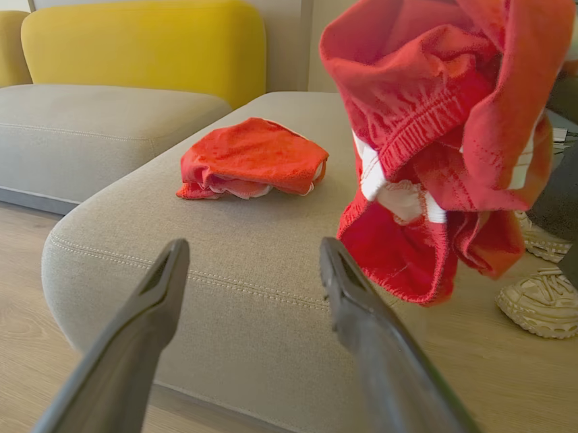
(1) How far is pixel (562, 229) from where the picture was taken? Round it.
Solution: about 91 centimetres
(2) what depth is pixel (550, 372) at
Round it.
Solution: about 69 centimetres
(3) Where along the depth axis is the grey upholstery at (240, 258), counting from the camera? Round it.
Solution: about 41 centimetres
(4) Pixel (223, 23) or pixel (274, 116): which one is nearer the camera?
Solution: pixel (274, 116)
